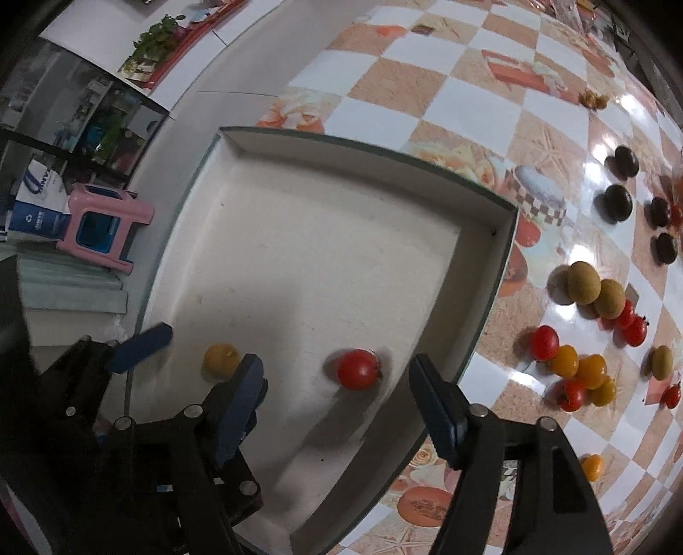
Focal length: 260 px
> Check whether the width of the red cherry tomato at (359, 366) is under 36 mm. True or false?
True.
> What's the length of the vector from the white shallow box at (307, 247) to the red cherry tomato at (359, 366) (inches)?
Best guess: 3.2 in.
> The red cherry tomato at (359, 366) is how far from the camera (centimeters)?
It's roughly 13.3 cm from the lens.
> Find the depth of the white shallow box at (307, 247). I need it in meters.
Roughly 0.167 m.
